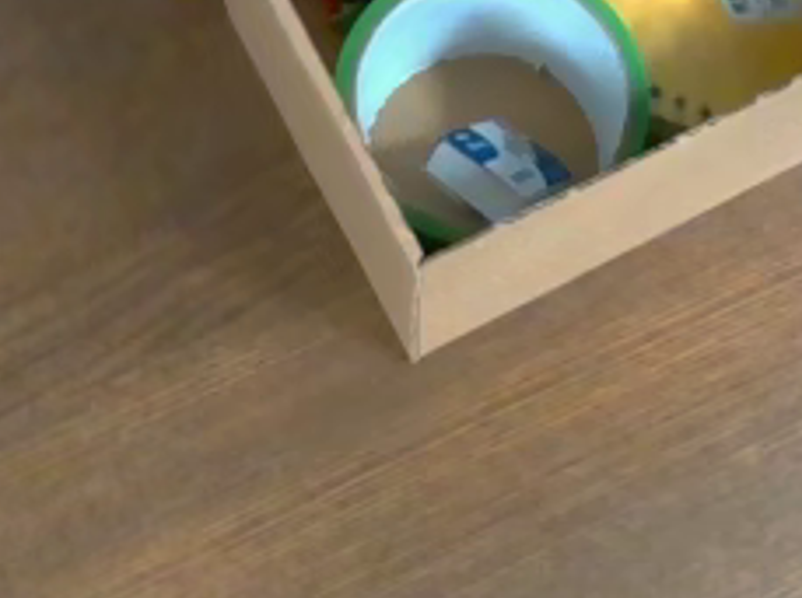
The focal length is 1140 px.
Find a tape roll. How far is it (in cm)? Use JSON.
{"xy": [478, 5], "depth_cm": 34.4}
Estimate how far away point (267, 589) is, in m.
0.350
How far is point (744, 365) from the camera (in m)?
0.362
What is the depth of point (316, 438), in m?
0.357
